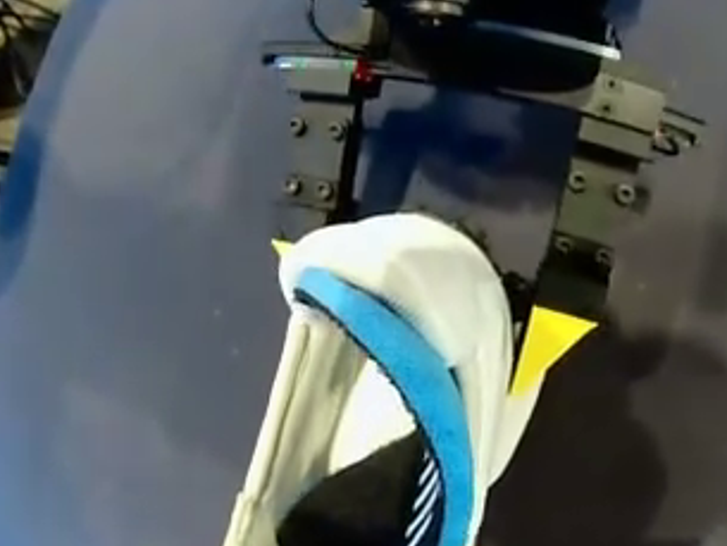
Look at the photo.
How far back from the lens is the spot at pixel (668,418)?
Around 17.6 cm

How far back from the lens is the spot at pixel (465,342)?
Around 12.5 cm

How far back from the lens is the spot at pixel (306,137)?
Around 16.1 cm

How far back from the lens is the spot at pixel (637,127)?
Around 11.5 cm

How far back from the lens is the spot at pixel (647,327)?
Around 18.4 cm

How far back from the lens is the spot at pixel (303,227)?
Around 16.4 cm

